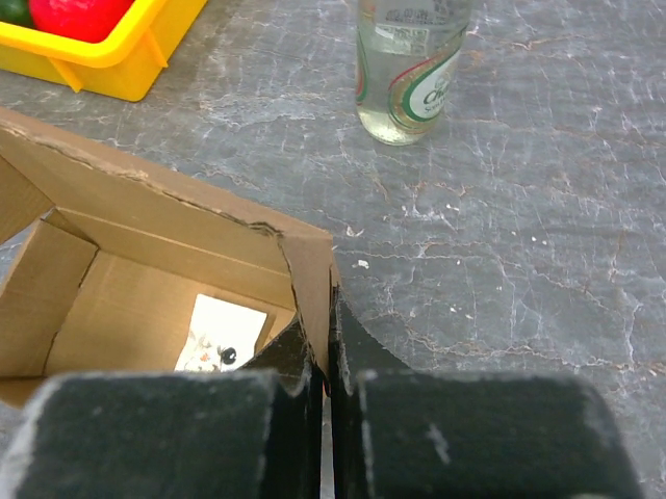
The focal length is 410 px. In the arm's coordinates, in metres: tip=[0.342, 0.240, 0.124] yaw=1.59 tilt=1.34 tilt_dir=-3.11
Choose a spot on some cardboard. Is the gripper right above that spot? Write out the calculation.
Cardboard: at (132, 238)
Where the gripper would land: (335, 360)
Error right in the image: about -0.111 m
Error up in the image: about 0.058 m
Image right, in the arm's axes = (cos(yaw), sin(yaw)) = (cos(1.59), sin(1.59)) = (-0.019, 1.000)
Image up, in the arm's axes = (-sin(yaw), cos(yaw)) = (-1.000, -0.019)
Move = error right * image right + error up * image up = -0.111 * (-0.019, 1.000) + 0.058 * (-1.000, -0.019) = (-0.056, -0.112) m
New position = tip + move = (0.342, 0.240) + (-0.056, -0.112) = (0.286, 0.128) m
Length of the move = sqrt((-0.056)^2 + (-0.112)^2) = 0.125 m
Lined up (within 0.02 m)? 0.125 >= 0.02, so no
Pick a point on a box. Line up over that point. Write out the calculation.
Box: at (121, 67)
Where the gripper would land: (335, 360)
Error right in the image: about -0.154 m
Error up in the image: about 0.207 m
Image right, in the arm's axes = (cos(yaw), sin(yaw)) = (cos(1.59), sin(1.59)) = (-0.019, 1.000)
Image up, in the arm's axes = (-sin(yaw), cos(yaw)) = (-1.000, -0.019)
Move = error right * image right + error up * image up = -0.154 * (-0.019, 1.000) + 0.207 * (-1.000, -0.019) = (-0.204, -0.158) m
New position = tip + move = (0.342, 0.240) + (-0.204, -0.158) = (0.138, 0.082) m
Length of the move = sqrt((-0.204)^2 + (-0.158)^2) = 0.258 m
Lined up already (within 0.02 m)? 0.258 >= 0.02, so no
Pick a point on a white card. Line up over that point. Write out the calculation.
White card: at (225, 330)
Where the gripper would land: (335, 360)
Error right in the image: about -0.066 m
Error up in the image: about 0.016 m
Image right, in the arm's axes = (cos(yaw), sin(yaw)) = (cos(1.59), sin(1.59)) = (-0.019, 1.000)
Image up, in the arm's axes = (-sin(yaw), cos(yaw)) = (-1.000, -0.019)
Move = error right * image right + error up * image up = -0.066 * (-0.019, 1.000) + 0.016 * (-1.000, -0.019) = (-0.015, -0.066) m
New position = tip + move = (0.342, 0.240) + (-0.015, -0.066) = (0.327, 0.174) m
Length of the move = sqrt((-0.015)^2 + (-0.066)^2) = 0.068 m
Lined up already (within 0.02 m)? 0.068 >= 0.02, so no
